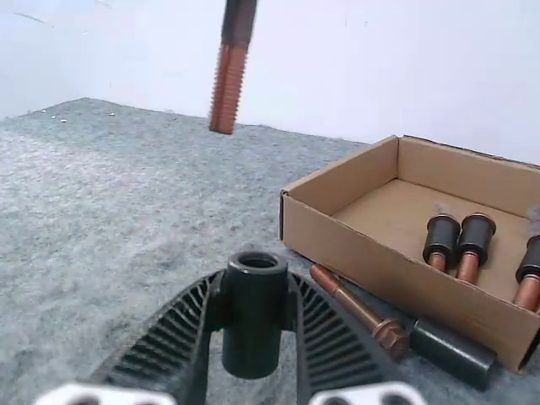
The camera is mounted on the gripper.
Query: Does a 30 millimeters opening suffice to grasp the loose black sleeve at (451,355) across its width? Answer yes or no.
Result: Yes
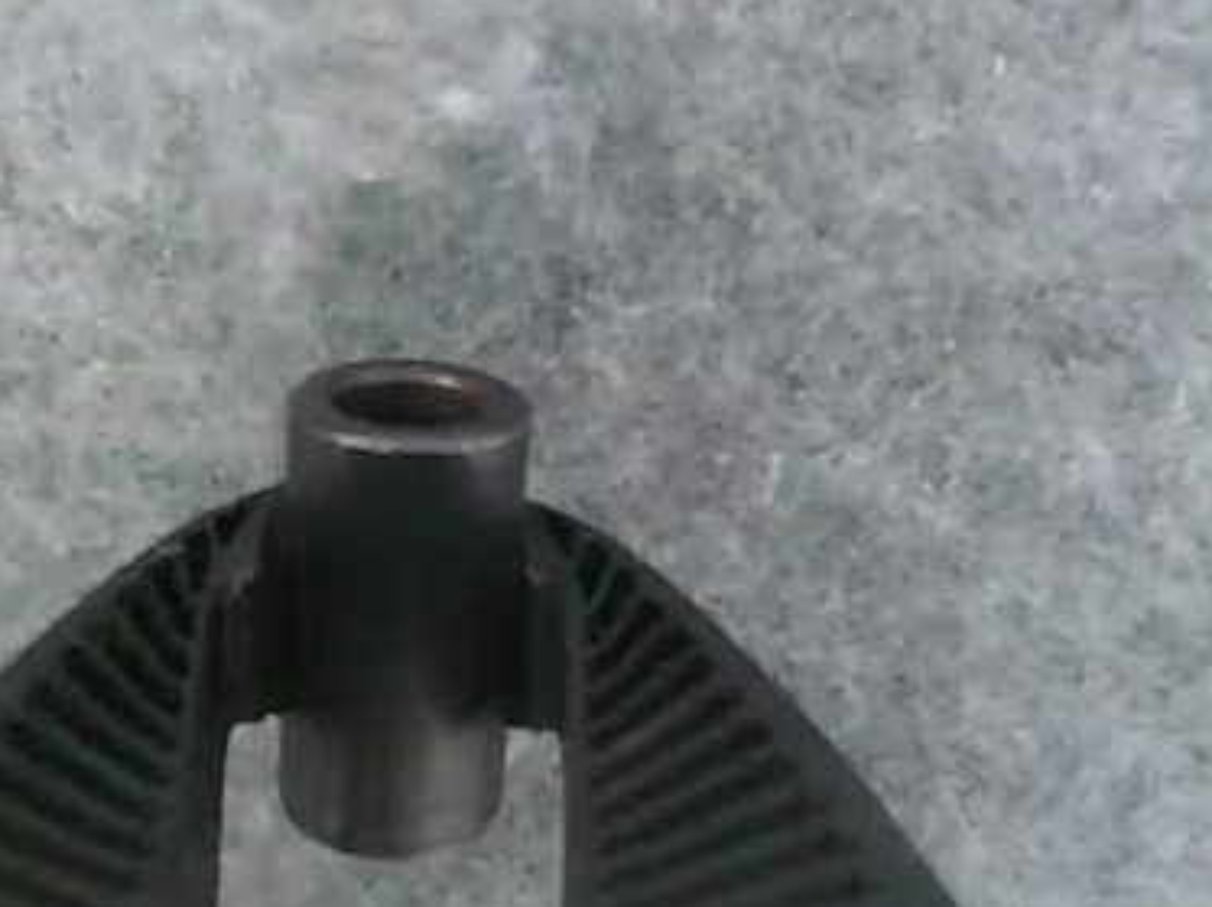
Query: Does a 9 millimeters opening suffice to grasp the sleeve across its width? Answer yes or no.
Result: No
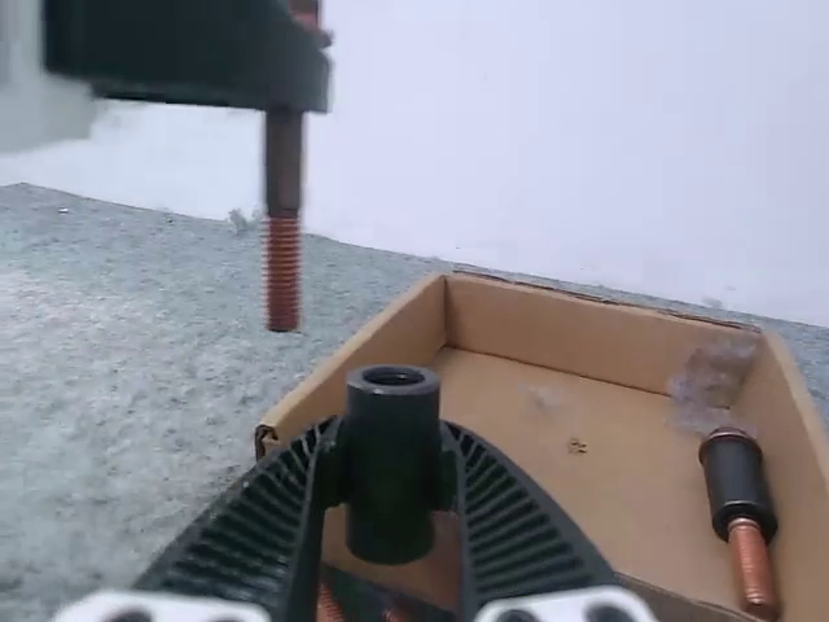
Query: Does a 8 millimeters opening suffice to grasp the black sleeve across its width? Answer yes or no.
Result: No
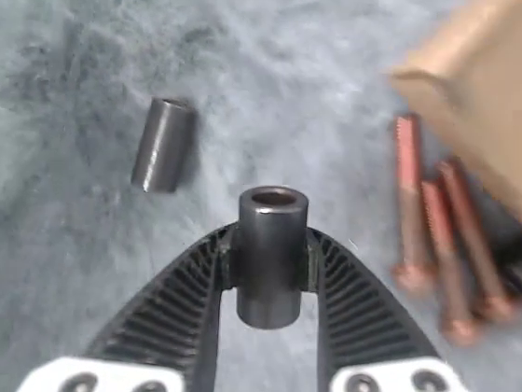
Query: Does a 40 millimeters opening suffice to grasp the dark metal sleeve across its width? Answer yes or no.
Result: Yes
